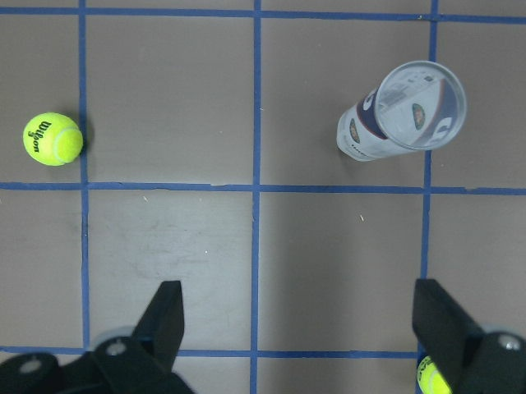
| lateral and vertical TCP move to the can (cm; positive means left and up) | [-12, +7] |
| the can distance to camera (cm) | 37 |
